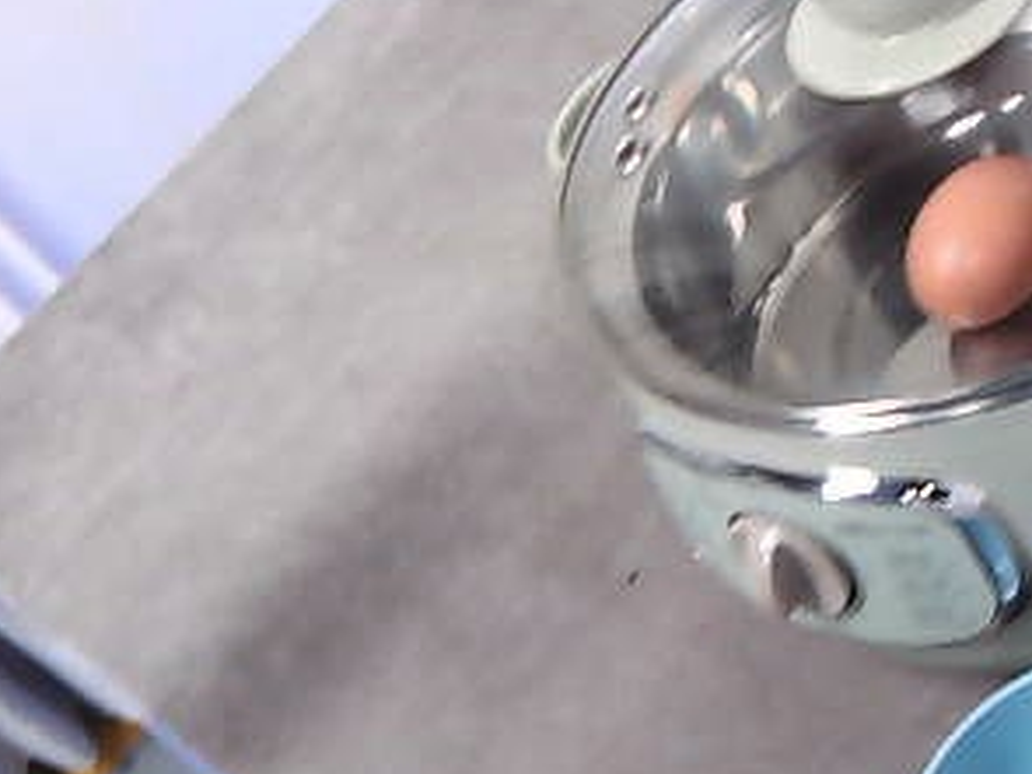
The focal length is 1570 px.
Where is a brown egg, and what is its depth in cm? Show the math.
Position in the image: (988, 225)
Edges: (984, 159), (984, 323)
Size in pixels = 323 − 159 = 164 px
True size ≈ 5.0 cm
Depth = focal length × true size ÷ size in pixels = 1570 × 5.0 ÷ 164 = 47.9 cm
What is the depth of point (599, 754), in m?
0.538
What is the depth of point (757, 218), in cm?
51.7
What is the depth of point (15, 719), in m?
1.781
